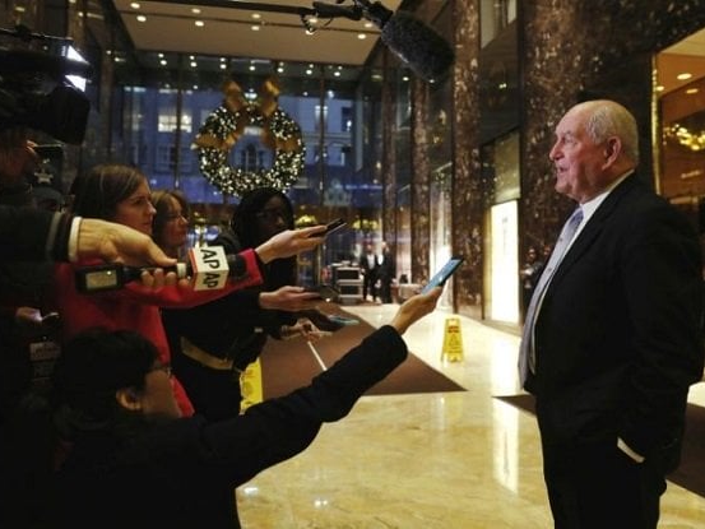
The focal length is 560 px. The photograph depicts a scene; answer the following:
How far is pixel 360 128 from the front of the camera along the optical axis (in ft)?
58.3

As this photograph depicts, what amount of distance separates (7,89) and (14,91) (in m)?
0.03

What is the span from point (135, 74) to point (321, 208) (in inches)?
258

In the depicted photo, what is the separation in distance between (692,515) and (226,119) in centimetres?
1263

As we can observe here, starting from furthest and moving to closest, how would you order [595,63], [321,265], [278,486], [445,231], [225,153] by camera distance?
1. [321,265]
2. [225,153]
3. [445,231]
4. [595,63]
5. [278,486]

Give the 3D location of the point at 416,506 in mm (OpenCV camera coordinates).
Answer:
(284, 1077, 2506)

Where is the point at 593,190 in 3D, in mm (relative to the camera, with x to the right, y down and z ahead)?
(656, -201, 1535)

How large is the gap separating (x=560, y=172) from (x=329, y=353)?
16.4 ft

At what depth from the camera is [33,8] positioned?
22.8 feet

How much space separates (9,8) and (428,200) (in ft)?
27.3

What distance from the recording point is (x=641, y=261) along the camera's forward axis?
1.28m

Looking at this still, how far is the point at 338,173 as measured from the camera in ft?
57.8

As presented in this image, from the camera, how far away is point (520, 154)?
25.4 ft

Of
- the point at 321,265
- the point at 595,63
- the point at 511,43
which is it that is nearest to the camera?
the point at 595,63

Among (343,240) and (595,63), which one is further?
(343,240)

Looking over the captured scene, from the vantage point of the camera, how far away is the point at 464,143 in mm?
10051

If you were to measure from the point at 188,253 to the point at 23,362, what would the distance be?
0.38 m

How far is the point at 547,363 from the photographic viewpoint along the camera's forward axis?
4.75 ft

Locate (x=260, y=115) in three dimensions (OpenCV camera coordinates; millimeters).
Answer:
(-2192, -3563, 13456)

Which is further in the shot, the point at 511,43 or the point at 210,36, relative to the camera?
the point at 210,36

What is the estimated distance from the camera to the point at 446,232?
11114 millimetres

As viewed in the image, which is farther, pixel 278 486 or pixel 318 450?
pixel 318 450

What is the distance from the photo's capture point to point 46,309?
136cm
